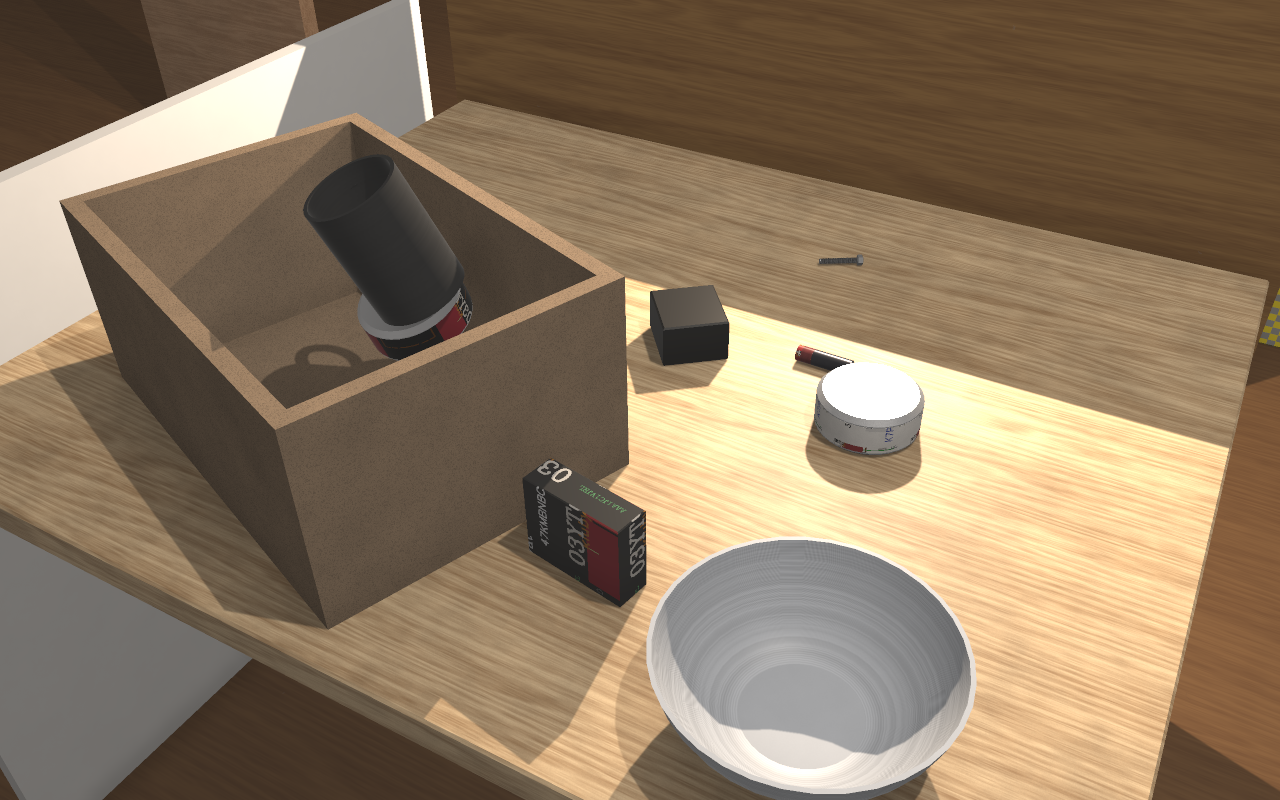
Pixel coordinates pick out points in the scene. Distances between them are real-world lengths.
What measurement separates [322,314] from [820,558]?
559mm

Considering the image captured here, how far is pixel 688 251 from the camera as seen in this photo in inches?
45.04

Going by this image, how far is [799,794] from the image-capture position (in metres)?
0.577

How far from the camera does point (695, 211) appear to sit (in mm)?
1213

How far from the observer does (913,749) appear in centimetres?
64.0

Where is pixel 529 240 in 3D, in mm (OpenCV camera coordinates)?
(-82, -118, 831)

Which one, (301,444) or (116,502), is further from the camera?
(116,502)

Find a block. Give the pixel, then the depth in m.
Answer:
(689, 325), 0.963 m

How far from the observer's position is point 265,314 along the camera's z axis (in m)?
1.028

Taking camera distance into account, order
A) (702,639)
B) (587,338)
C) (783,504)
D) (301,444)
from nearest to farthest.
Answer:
(301,444) → (702,639) → (587,338) → (783,504)

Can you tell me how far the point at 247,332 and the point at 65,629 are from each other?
0.471 m

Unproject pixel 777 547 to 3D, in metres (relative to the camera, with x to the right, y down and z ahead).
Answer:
(0.088, 0.095, 0.721)

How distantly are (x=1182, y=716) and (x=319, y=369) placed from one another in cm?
116.7

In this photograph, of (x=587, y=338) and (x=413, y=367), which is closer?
(x=413, y=367)

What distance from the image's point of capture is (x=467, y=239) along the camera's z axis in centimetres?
90.8

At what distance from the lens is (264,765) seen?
1401 mm

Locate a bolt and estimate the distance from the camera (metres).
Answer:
(842, 260), 1.115 metres

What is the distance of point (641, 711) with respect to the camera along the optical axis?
691 mm

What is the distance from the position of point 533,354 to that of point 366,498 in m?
0.144
